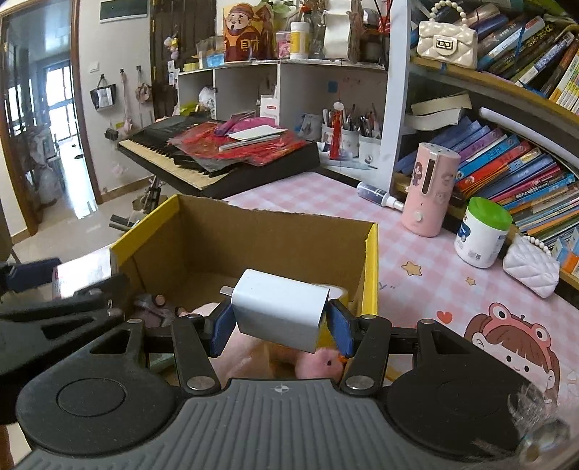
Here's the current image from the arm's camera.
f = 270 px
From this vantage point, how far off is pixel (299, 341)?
About 0.130 m
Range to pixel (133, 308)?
About 0.247 m
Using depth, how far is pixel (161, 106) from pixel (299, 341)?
About 2.470 m
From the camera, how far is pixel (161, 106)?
About 2.002 m
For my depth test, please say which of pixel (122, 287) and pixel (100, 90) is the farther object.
Pixel (100, 90)
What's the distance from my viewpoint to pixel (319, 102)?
About 0.864 m
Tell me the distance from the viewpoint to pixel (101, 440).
About 0.031 m
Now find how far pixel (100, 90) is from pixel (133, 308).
About 2.375 m
